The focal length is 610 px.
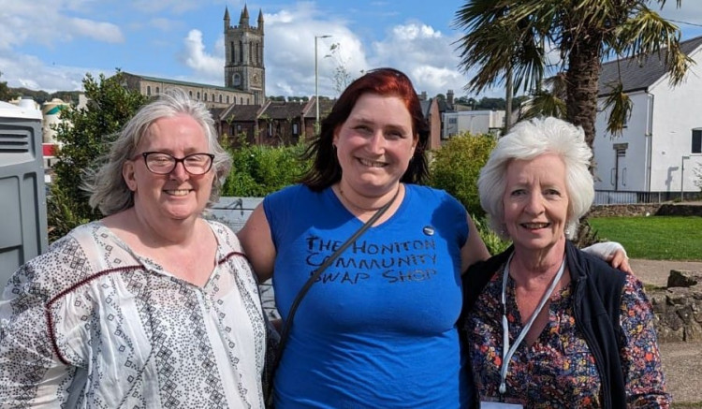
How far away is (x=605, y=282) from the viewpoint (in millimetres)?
2168

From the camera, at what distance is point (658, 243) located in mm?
15117

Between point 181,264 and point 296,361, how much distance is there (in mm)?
577

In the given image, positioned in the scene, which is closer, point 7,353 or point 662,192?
point 7,353

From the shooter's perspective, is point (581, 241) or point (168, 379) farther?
point (581, 241)

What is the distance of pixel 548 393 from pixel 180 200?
4.66 feet

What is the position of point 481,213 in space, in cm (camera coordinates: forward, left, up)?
(1134, -243, -17)

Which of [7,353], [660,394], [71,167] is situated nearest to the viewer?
[7,353]

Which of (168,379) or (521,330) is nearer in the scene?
(168,379)

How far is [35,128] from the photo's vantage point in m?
2.88

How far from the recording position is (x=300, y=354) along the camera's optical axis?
2252 millimetres

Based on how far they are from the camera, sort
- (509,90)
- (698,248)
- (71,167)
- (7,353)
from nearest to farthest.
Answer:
1. (7,353)
2. (71,167)
3. (509,90)
4. (698,248)

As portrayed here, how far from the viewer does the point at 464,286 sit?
2418 millimetres

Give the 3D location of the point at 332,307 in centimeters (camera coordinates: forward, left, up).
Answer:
(217, 6, -37)

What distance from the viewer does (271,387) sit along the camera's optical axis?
7.75 ft

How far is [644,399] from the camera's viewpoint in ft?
6.75

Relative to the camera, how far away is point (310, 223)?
2.37 meters

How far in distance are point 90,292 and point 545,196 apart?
61.7 inches

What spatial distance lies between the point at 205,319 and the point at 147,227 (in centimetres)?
37

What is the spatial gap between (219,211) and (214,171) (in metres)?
3.04

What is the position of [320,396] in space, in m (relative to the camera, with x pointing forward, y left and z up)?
(2.19, 0.11, -0.69)

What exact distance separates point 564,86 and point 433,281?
6.80 m

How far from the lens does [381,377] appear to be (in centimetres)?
216
